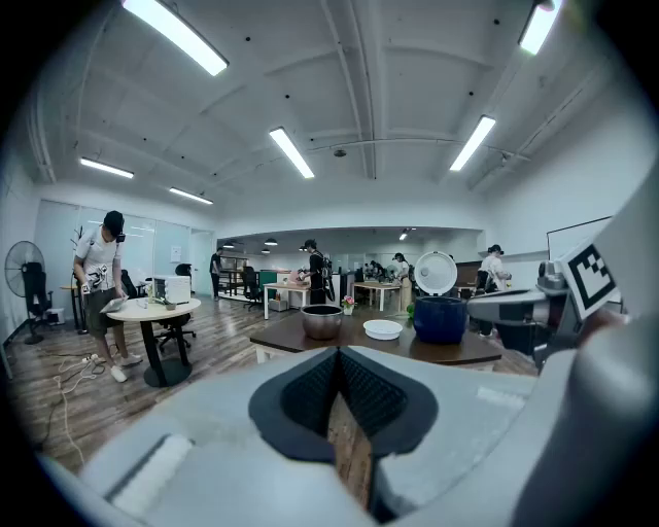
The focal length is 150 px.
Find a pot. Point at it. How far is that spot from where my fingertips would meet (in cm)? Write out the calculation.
Where the fingertips would meet: at (346, 339), depth ≈ 11.0 cm
Pot: at (321, 321), depth ≈ 70.3 cm
Forward = object depth − fingertip depth = 70.3 − 11.0 = 59.3 cm
Right of the fingertips ≈ -7.2 cm
Down from the fingertips ≈ 19.5 cm
Straight-line distance = √(forward² + right² + down²) = √(59.3² + (-7.2)² + 19.5²) = 62.8 cm
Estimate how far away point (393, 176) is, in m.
3.271
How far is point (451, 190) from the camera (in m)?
2.926
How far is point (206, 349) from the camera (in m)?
1.566
